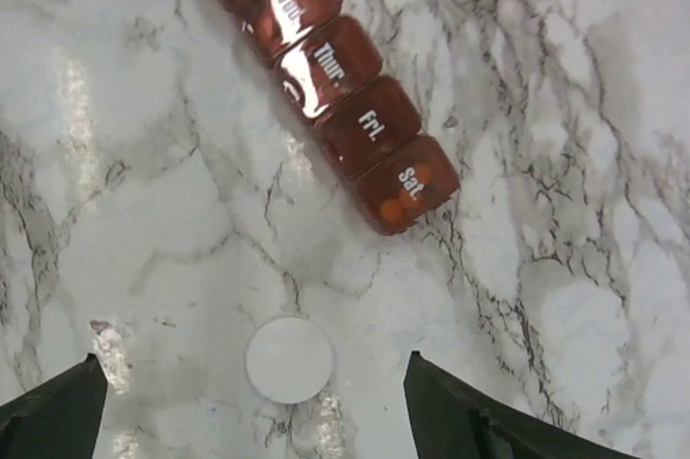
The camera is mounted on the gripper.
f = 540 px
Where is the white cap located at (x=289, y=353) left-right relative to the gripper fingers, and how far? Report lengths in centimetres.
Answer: It's 1.4 cm to the right.
